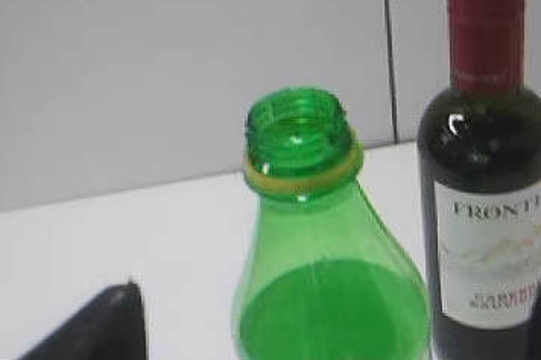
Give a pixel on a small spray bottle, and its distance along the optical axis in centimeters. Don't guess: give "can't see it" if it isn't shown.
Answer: can't see it
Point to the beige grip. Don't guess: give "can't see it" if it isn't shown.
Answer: can't see it
